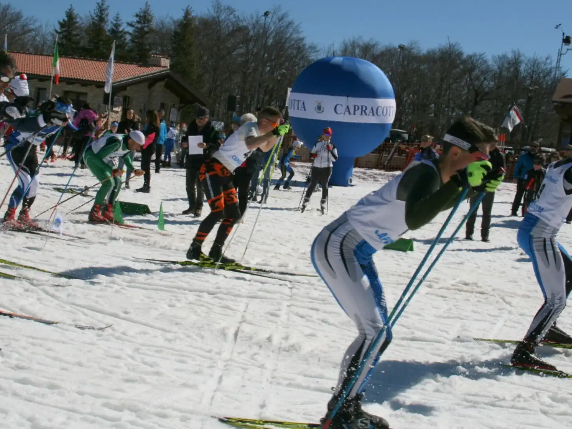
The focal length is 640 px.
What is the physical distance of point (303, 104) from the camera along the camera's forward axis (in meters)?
19.1

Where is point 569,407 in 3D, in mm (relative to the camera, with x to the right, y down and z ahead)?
(1625, 1110, 3751)

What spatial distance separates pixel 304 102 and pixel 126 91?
1851cm

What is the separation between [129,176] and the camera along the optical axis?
12431 mm

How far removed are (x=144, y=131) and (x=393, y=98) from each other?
9.41 meters

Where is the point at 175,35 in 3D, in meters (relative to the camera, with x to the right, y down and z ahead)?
(-8.58, -13.85, 49.54)

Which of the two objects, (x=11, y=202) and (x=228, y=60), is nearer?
(x=11, y=202)

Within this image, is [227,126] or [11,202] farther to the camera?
[227,126]

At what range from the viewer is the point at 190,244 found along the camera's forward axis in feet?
25.5

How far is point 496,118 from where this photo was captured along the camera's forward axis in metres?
52.6

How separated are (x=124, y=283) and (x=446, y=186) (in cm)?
348

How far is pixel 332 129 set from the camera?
19170 millimetres

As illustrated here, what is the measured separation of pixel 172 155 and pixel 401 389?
68.6 ft

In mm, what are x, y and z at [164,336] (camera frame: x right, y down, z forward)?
(-812, 812, 4259)

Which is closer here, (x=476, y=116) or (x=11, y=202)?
(x=11, y=202)

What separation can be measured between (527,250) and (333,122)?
1460cm

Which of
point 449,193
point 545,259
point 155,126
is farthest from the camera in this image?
point 155,126

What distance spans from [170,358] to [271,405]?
31.6 inches

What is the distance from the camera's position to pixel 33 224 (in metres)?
7.43

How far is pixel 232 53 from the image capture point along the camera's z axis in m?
48.4

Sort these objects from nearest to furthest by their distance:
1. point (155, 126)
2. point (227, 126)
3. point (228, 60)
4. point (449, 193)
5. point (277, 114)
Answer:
point (449, 193)
point (277, 114)
point (155, 126)
point (227, 126)
point (228, 60)

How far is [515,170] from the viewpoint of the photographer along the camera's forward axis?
47.3 feet

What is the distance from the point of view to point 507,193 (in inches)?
778
